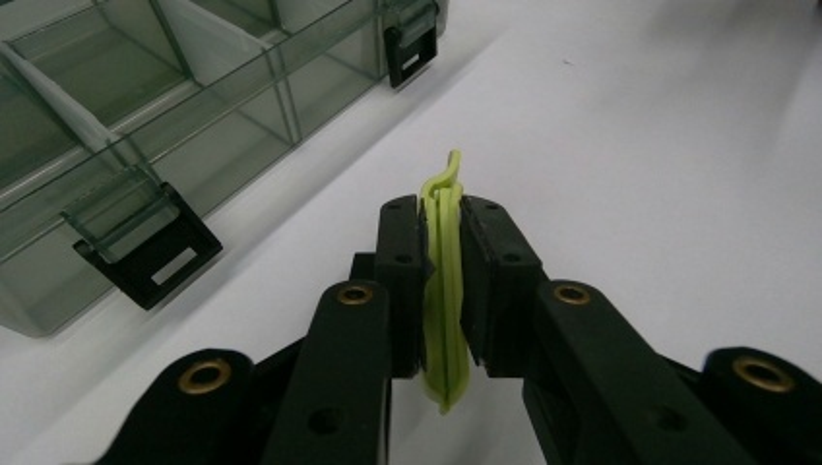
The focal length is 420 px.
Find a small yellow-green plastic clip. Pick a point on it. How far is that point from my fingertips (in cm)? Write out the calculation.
Where the fingertips would meet: at (448, 240), depth: about 11.2 cm
Small yellow-green plastic clip: at (444, 291), depth: about 9.2 cm
Ahead = object depth - fingertip depth = 9.2 - 11.2 = -2.0 cm
Right of the fingertips: about -0.2 cm
Down from the fingertips: about 1.1 cm
Straight-line distance = sqrt(ahead^2 + right^2 + down^2) = sqrt((-2.0)^2 + (-0.2)^2 + 1.1^2) = 2.3 cm
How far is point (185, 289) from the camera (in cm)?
12.6
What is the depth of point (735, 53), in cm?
19.4
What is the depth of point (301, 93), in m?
0.142
